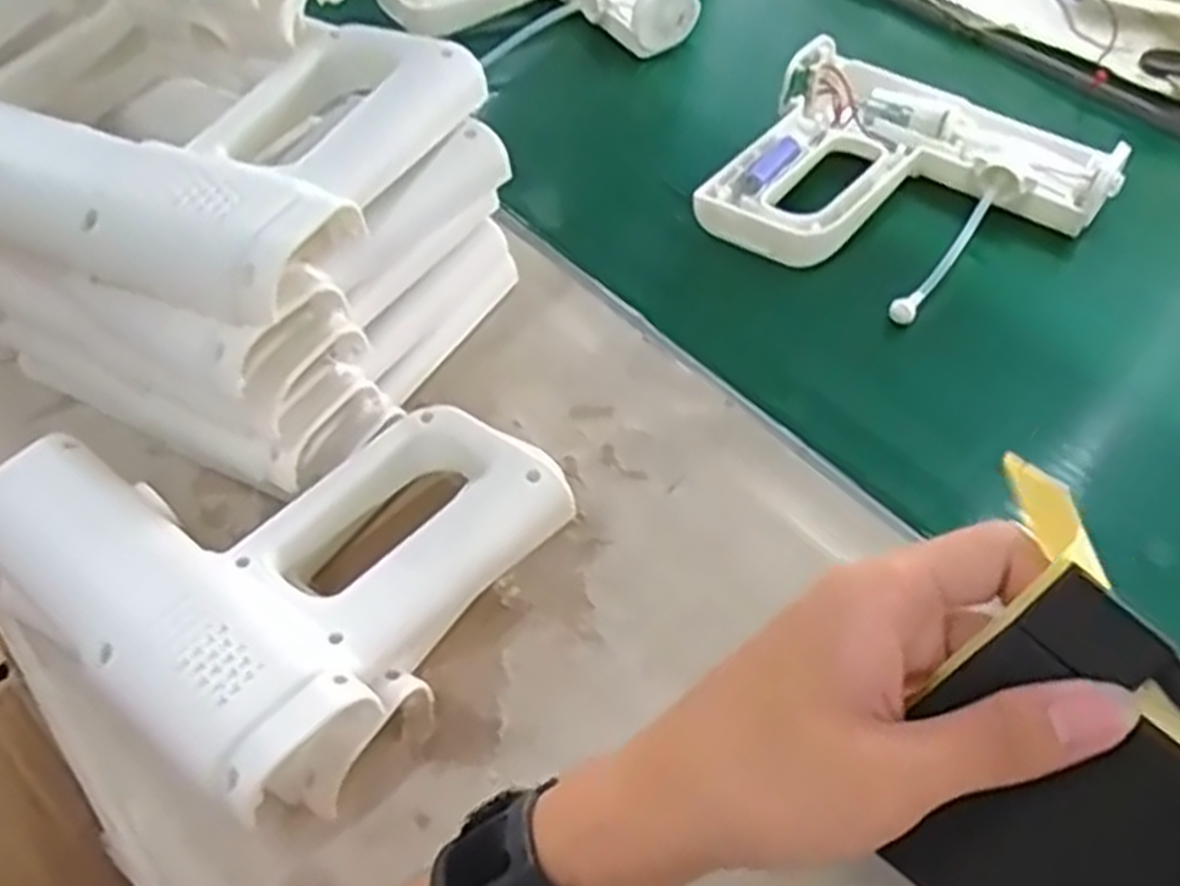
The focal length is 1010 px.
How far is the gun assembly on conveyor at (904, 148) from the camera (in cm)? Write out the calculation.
Edges: (785, 71), (1119, 190)
True span ≈ 21.7 cm
Apparent span = √((1119 − 785)² + (190 − 71)²) = 355 px
Distance = focal length × true span / apparent span = 1010 × 21.7 / 355 = 61.7 cm
